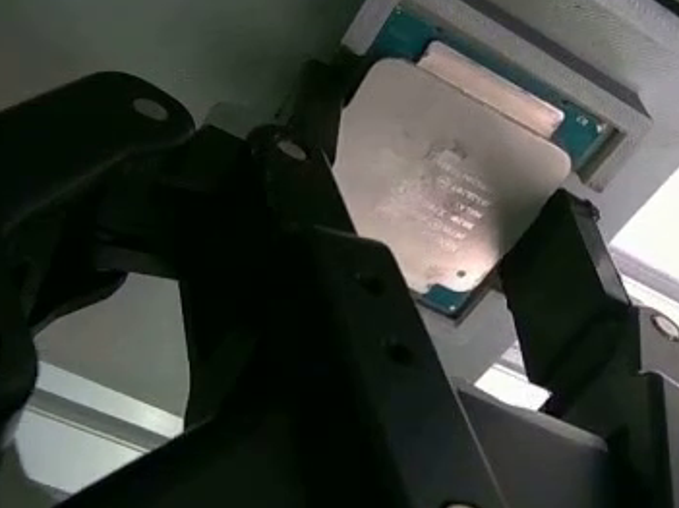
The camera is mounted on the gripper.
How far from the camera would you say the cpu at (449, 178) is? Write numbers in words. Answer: one hundred forty-three millimetres
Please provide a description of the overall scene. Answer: A dark mechanical gripper with jointed fingers reaches towards a silver metal plate mounted on a teal circuit board, which resembles a computer processor. The component sits within a pale grey rectangular frame near the top of the view. Pale grey surfaces and some bright white areas are visible in the background.
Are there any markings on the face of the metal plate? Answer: Yes, there are markings.
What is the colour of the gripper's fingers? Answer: Black.
